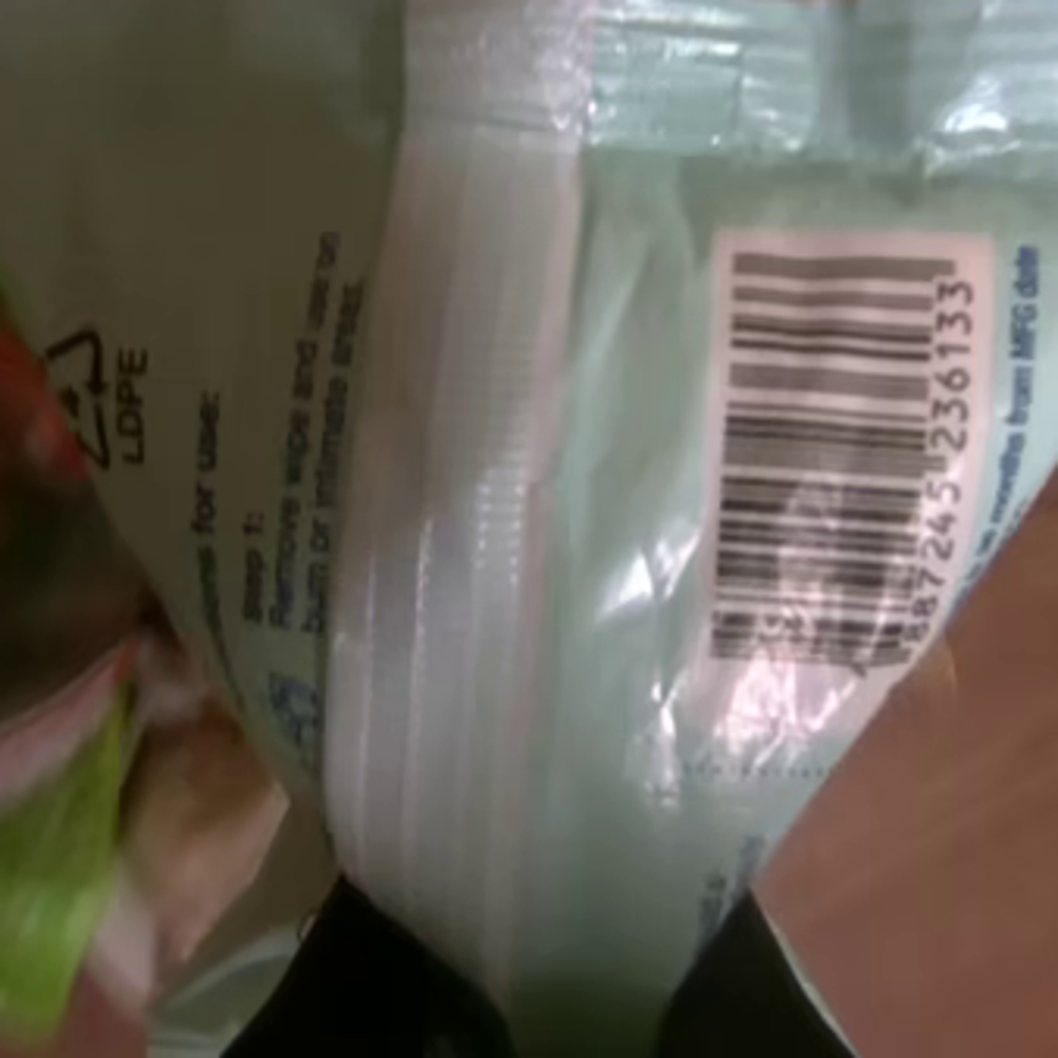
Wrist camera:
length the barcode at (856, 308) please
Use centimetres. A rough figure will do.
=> 3 cm.
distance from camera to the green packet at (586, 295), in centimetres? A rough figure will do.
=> 7 cm.
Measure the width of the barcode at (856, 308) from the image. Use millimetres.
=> 17 mm.
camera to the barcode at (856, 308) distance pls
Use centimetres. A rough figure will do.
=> 7 cm.
